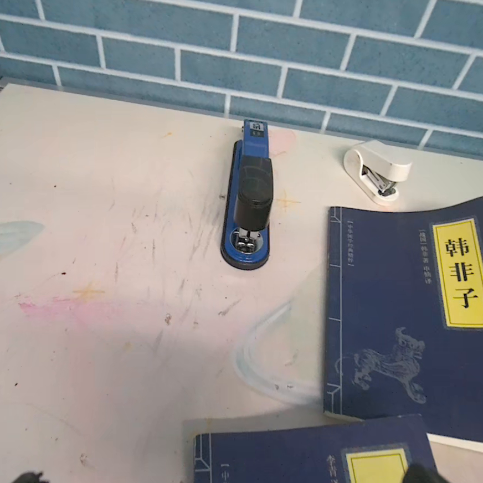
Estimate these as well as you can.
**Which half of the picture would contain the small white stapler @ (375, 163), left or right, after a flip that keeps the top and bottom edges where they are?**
Left.

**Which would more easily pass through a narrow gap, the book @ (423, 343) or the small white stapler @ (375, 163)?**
The small white stapler.

